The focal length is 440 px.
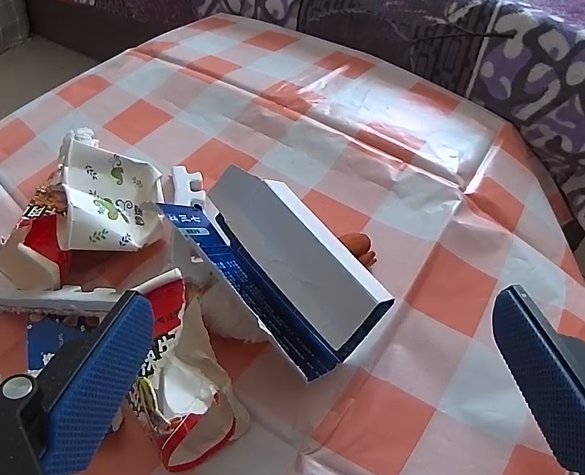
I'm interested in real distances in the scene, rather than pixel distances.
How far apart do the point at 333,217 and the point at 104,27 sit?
2.984 ft

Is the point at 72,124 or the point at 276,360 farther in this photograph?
the point at 72,124

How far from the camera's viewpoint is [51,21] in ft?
3.580

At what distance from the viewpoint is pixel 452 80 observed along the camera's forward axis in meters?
0.496

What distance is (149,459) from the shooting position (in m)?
0.227

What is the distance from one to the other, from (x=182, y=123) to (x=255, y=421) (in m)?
0.298

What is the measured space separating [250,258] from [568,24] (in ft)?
1.585

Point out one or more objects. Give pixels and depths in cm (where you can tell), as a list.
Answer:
- crushed paper cup [105,206]: 29.6 cm
- orange scrap [359,247]
- torn red wrapper [183,416]: 20.0 cm
- orange-and-white checked table [404,452]: 23.1 cm

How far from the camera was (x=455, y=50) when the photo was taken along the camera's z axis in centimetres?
47.7

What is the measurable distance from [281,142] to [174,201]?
12.6 centimetres

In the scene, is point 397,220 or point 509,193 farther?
point 509,193

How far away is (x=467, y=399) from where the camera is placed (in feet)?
0.819

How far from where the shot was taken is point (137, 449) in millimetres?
230

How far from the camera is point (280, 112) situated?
420 mm

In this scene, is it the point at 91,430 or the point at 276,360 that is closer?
the point at 91,430

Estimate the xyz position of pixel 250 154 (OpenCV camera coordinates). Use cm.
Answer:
(-3.9, -7.5, 39.5)

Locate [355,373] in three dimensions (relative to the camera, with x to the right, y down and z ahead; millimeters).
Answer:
(38, 87, 266)

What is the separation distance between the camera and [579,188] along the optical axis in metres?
0.458
